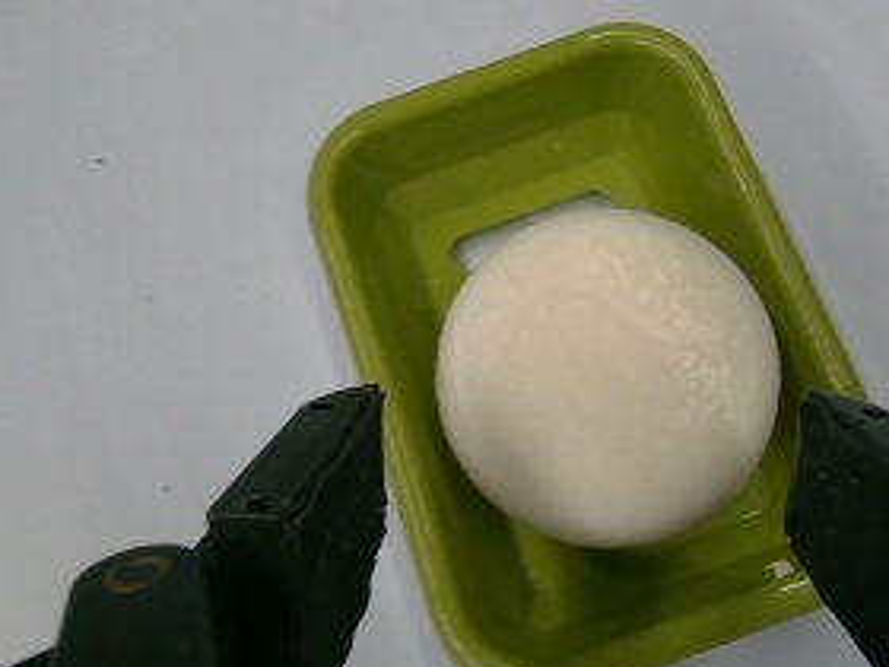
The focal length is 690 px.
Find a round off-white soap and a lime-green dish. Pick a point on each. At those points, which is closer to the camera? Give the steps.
Round off-white soap: pixel (604, 373), depth ≈ 12.2 cm
Lime-green dish: pixel (360, 192), depth ≈ 15.6 cm
Depths: 12.2 < 15.6
Closer: round off-white soap
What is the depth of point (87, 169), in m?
0.195
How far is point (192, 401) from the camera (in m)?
0.177
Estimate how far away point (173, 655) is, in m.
0.053
